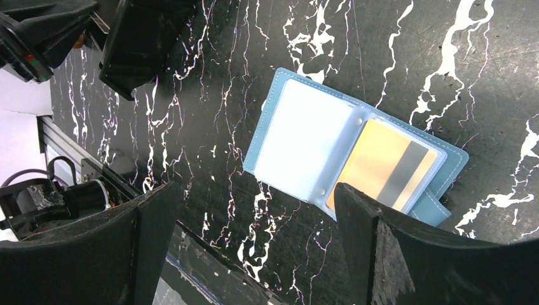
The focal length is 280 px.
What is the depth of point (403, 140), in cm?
19.4
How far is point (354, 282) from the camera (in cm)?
11.6
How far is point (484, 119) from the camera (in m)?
0.18
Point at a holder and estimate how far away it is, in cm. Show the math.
Pixel: (299, 136)
Endpoints: (258, 122), (439, 198)
Size in the image = sqrt((439 - 258)^2 + (198 - 122)^2) = 196 px
True size: about 15.5 cm
Distance from the camera = focal length * true size / size in the image = 280 * 15.5 / 196 = 22.1 cm
